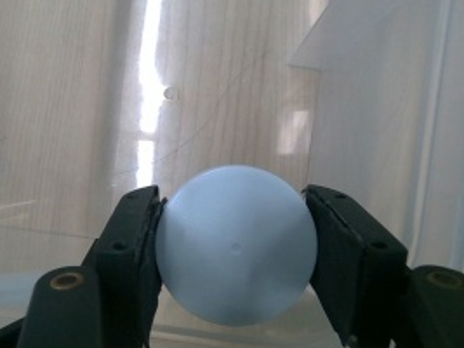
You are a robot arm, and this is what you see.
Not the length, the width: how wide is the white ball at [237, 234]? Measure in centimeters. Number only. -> 4
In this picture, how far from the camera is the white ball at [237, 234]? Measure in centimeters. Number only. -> 8
